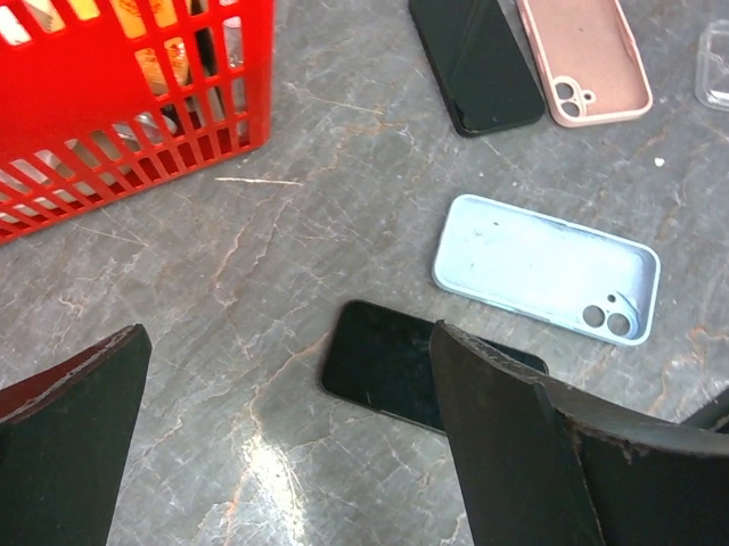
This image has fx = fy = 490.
How far ahead of the fingertips, in the direction they point, is the case @ (578, 31)?
[a] 6.1 inches
[b] 13.1 inches
[c] 9.0 inches
[d] 4.2 inches
b
Would the gripper still be short of the phone @ (377, 366) after advancing 5 inches in the direction it points?
[a] Yes
[b] No
b
Would you say the phone @ (377, 366) is left or right of the gripper?
[a] left
[b] right
b
The case @ (578, 31) on the left side of the tool?
[a] No
[b] Yes
a
